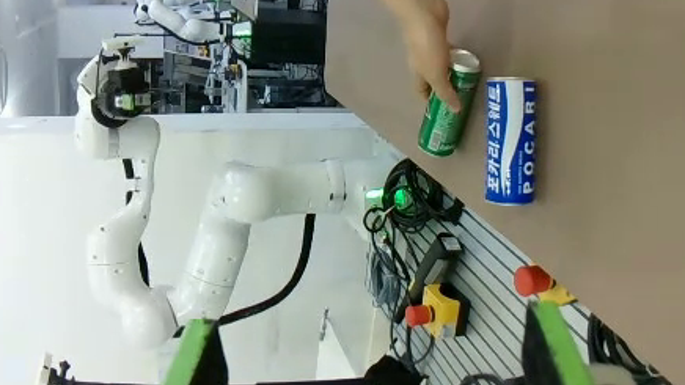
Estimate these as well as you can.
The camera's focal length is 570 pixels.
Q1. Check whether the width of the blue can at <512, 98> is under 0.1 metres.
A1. Yes.

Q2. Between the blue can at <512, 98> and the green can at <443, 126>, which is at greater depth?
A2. The green can lies farther out.

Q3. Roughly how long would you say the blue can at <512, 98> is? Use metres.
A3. It measures roughly 0.130 metres.

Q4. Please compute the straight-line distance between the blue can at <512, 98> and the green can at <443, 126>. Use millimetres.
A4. It comes to 148 millimetres.

